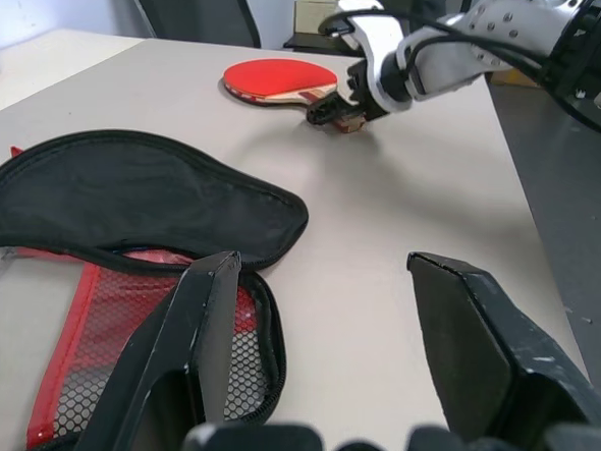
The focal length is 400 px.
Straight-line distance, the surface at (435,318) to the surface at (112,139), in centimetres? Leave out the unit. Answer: 40.3
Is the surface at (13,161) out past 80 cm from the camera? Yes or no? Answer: No.
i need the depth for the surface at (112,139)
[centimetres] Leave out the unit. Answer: 40.8
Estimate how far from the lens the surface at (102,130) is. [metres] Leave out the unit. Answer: 0.415
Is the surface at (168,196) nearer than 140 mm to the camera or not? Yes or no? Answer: No.
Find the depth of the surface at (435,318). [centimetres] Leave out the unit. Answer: 9.0
